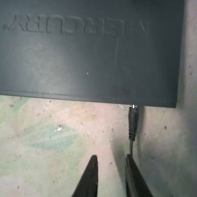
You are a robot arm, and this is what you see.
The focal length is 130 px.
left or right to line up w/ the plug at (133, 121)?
right
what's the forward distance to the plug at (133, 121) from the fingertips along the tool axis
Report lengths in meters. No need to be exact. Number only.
0.03
